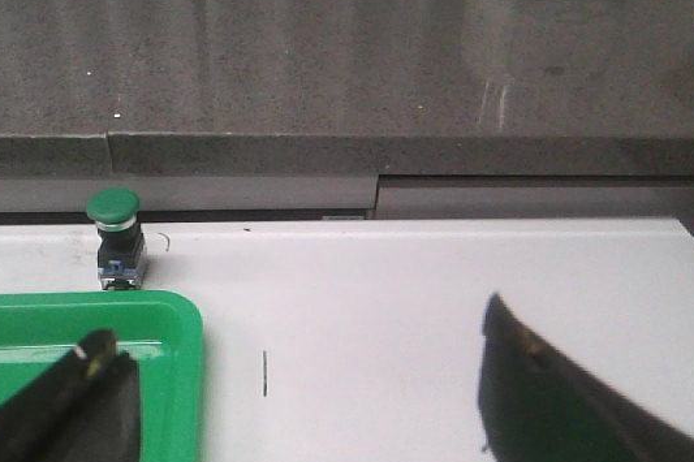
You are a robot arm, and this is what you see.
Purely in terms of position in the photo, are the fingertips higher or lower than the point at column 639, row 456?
higher
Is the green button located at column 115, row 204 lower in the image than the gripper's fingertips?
no
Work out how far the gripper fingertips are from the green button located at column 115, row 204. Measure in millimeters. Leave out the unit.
381
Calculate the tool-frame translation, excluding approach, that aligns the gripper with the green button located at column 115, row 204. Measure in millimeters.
left 136, then down 101
